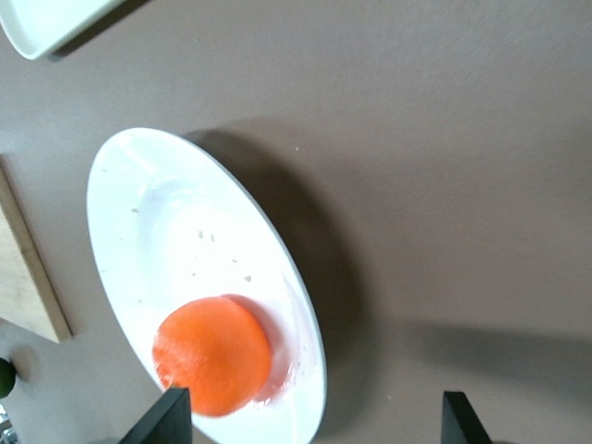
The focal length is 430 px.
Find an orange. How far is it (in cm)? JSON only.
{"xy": [211, 350], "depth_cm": 24.8}
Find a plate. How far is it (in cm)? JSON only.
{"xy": [180, 234], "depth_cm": 29.6}
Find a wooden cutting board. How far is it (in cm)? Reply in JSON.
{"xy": [25, 300], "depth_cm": 55.9}
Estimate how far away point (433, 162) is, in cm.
17.2
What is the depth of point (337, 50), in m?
0.180
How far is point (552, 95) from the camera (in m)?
0.140
